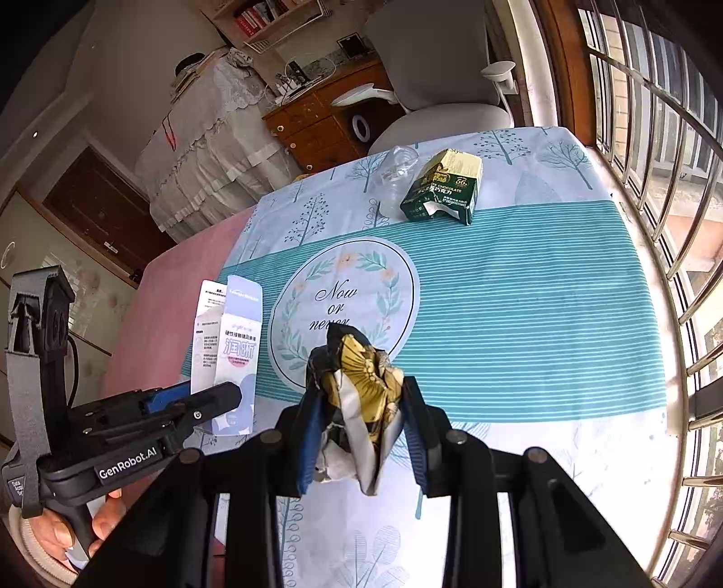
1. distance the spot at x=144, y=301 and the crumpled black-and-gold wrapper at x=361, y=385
approximately 1.708 meters
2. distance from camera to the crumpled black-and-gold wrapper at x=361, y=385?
approximately 0.100 meters
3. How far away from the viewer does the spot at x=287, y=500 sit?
approximately 0.223 meters
